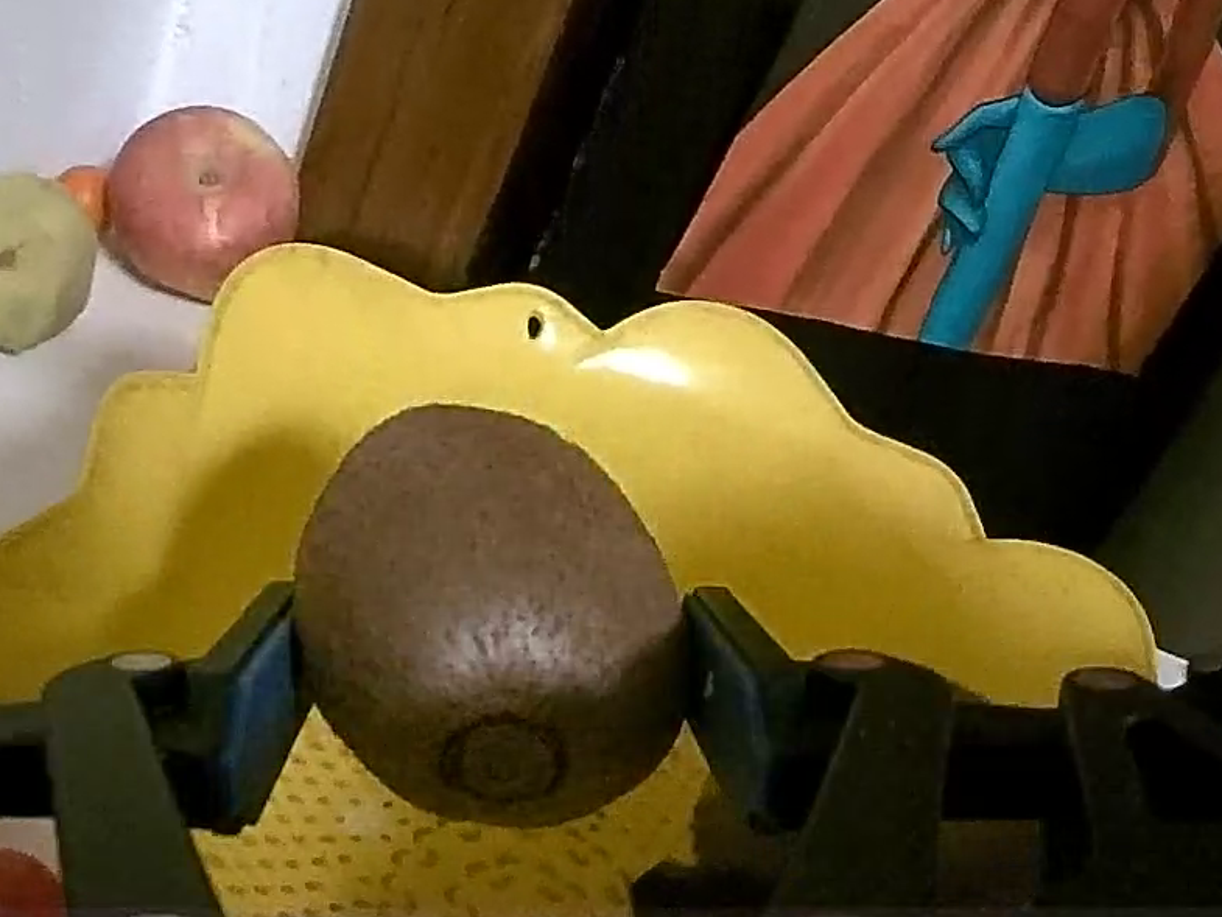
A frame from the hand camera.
Which would a tape measure from the camera show a smaller reading for, the kiwi or the small green fruit seen at (14, 252)? Answer: the kiwi
To slide the kiwi away from the red apple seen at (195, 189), which way should I push it, left or right, from the camera's view? Answer: right
Coming at the kiwi from the same side as the red apple: is that the left or right in the camera image? Answer: left
Would it be a mistake to say the kiwi is farther from the camera than the small green fruit seen at (14, 252)? Answer: yes
If you stood opposite the camera facing the lens, which side is the small green fruit seen at (14, 252) on, right or left? Answer: right
